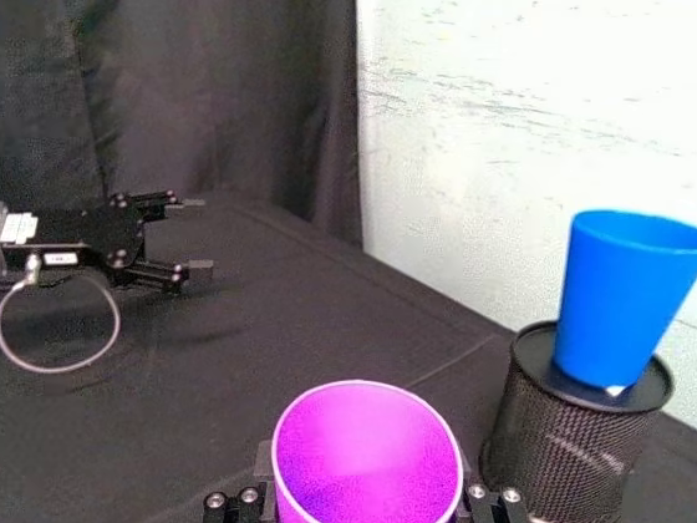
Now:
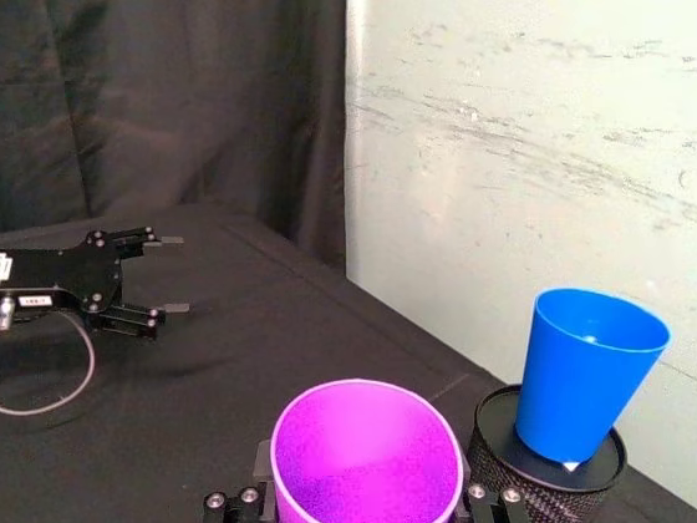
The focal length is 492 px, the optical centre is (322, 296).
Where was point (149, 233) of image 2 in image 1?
[171, 196]
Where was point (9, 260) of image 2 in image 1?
[34, 219]
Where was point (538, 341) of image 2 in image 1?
[577, 255]
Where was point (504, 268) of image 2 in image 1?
[524, 242]
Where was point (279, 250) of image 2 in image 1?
[296, 230]
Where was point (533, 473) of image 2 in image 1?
[575, 395]
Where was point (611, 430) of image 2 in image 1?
[654, 356]
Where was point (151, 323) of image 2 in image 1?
[175, 277]
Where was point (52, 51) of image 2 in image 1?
[69, 41]
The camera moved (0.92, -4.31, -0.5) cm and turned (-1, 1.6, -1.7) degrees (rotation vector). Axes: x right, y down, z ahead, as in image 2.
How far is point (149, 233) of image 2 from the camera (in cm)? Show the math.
Match in image 1: (171, 196)
Lens distortion: small
Without the rotation = (171, 196) rotated by (1, -1.6, 1.7) degrees = (158, 181)
Shift in y = 181 - 233 = -52 px
Pixels from centre = 181 - 296 = -115 px
Depth = (focal length · move down - pixels from centre · move ahead) / shift = (492 · (-4.31) - (-115) · (-0.5)) / (-52) = (-2120.52 - 57.5) / (-52) = -2178.02 / (-52) = 41.9 cm
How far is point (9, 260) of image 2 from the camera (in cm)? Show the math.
Match in image 1: (34, 219)
Lens distortion: small
Without the rotation = (34, 219) rotated by (1, -1.6, 1.7) degrees = (17, 200)
Shift in y = 200 - 260 = -60 px
Pixels from centre = 200 - 296 = -96 px
Depth = (focal length · move down - pixels from centre · move ahead) / shift = (492 · (-4.31) - (-96) · (-0.5)) / (-60) = (-2120.52 - 48) / (-60) = -2168.52 / (-60) = 36.1 cm
